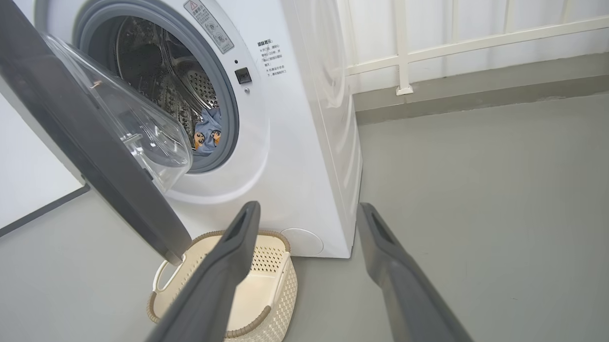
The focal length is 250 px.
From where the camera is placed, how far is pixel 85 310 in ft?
2.116

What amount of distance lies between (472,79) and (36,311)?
1744 millimetres

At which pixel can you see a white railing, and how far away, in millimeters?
[400, 50], 933 millimeters

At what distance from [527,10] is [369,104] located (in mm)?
629

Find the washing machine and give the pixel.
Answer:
(301, 140)

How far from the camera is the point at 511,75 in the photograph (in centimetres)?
90.7

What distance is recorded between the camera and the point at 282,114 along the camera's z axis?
0.362m

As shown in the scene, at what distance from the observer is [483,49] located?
94.9 cm

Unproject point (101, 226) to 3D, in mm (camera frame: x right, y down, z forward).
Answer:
(-867, 239, 1000)

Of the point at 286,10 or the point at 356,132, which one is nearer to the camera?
the point at 286,10

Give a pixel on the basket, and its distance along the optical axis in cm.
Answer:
[260, 329], 37.4 cm

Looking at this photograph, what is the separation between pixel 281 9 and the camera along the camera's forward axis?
0.284 metres

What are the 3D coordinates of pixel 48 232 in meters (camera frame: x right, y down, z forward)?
(-1.249, 0.303, 1.109)

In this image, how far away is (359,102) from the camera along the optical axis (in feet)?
3.480

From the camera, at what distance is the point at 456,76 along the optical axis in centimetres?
103.5

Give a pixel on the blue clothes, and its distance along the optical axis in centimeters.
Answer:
[207, 131], 52.5 centimeters

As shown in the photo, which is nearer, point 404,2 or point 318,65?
point 318,65

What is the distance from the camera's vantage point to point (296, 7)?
31.3 cm

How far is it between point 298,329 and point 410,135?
2.430 ft

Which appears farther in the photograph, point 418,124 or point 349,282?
point 418,124

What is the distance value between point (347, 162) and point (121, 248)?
0.851 m
